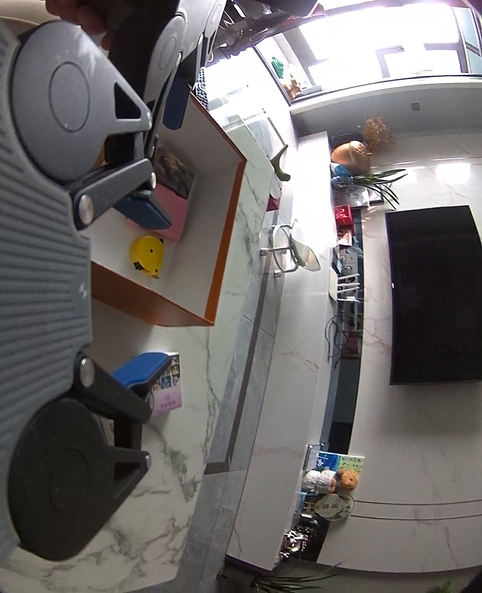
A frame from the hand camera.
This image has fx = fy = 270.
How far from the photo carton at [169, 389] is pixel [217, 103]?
0.640 meters
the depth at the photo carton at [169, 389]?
0.387 meters
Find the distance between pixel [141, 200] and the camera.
0.099 meters
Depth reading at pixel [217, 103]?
0.574 meters
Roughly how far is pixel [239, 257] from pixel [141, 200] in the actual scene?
0.517 meters
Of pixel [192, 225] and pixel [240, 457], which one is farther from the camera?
Pixel [240, 457]
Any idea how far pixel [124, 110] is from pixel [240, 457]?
1.507 meters
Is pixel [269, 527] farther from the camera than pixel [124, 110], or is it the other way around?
Pixel [269, 527]
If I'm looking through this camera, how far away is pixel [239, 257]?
0.612 meters
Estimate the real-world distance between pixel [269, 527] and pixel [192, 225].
1.516 meters
